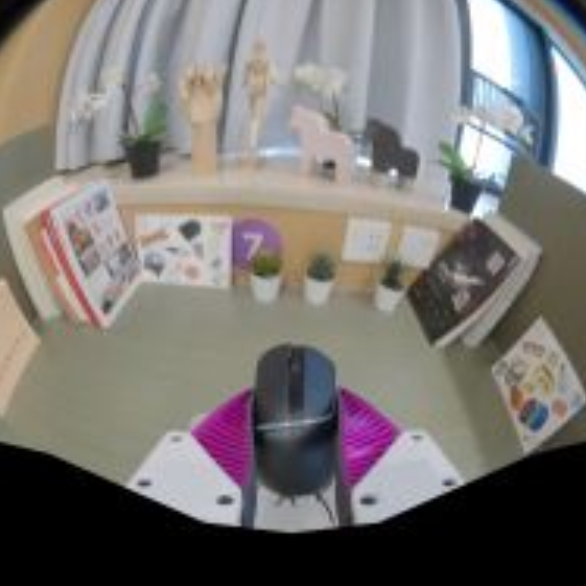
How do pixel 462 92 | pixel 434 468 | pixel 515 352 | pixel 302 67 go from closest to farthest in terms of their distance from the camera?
pixel 434 468 → pixel 515 352 → pixel 302 67 → pixel 462 92

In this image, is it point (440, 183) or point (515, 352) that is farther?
point (440, 183)

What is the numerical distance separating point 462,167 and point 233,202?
1.611 ft

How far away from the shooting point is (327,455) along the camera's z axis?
123mm

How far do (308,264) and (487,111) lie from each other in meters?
0.510

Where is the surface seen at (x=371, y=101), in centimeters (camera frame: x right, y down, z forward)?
(23.6, -56.8, 64.7)

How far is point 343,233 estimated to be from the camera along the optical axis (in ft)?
1.670

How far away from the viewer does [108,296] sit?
422mm

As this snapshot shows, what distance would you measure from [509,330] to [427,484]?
0.556m

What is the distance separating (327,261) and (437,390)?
0.993 feet

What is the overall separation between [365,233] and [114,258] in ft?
1.613

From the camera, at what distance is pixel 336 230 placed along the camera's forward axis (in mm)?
505

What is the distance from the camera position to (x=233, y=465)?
8.1 cm

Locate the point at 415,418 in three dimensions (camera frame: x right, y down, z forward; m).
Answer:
(0.180, 0.186, 0.345)

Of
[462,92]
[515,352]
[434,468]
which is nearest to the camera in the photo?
[434,468]

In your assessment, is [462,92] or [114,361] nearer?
[114,361]

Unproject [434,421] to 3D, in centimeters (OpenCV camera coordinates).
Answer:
(21.1, 19.5, 33.9)

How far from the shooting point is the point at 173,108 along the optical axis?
0.648 m

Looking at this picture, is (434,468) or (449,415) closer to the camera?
(434,468)

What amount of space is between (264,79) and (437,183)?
60.5 centimetres

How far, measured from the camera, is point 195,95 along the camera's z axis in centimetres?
39.1

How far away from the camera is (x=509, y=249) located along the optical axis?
366mm

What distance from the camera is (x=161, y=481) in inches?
2.56
